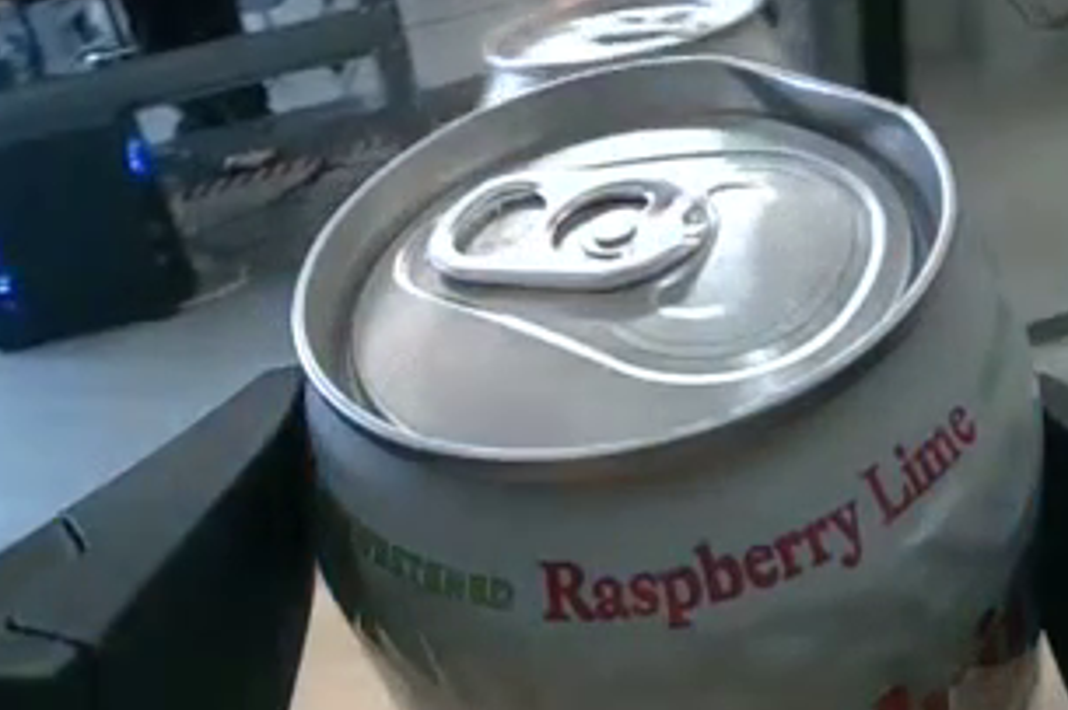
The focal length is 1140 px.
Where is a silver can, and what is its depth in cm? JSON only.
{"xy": [660, 466], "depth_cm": 7.6}
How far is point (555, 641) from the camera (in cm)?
8.0
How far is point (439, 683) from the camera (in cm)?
8.6
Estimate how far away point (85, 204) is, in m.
2.713
